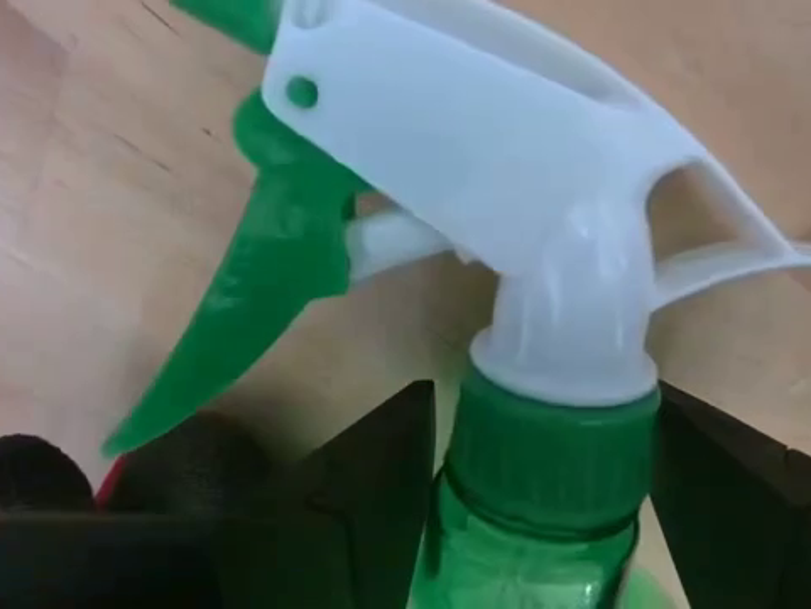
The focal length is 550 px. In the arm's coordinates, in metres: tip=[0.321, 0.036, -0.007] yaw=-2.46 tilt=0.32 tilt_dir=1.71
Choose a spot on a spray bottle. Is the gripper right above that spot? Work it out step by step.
Spray bottle: at (543, 491)
Where the gripper would land: (542, 400)
Offset right in the image ~ 0.003 m
Offset up in the image ~ 0.015 m (measured in the arm's xy plane; from this camera angle, the point appears below the landing spot)
Image right, in the arm's axes = (cos(yaw), sin(yaw)) = (cos(-2.46), sin(-2.46)) = (-0.777, -0.630)
Image up, in the arm's axes = (-sin(yaw), cos(yaw)) = (0.630, -0.777)
Move = offset right * image right + offset up * image up = 0.003 * (-0.777, -0.630) + 0.015 * (0.630, -0.777) = (0.007, -0.014) m
New position = tip + move = (0.321, 0.036) + (0.007, -0.014) = (0.328, 0.022) m
Length of the move = sqrt(0.007**2 + (-0.014)**2) = 0.016 m
Lined up (within 0.02 m)? 0.016 < 0.02, so yes
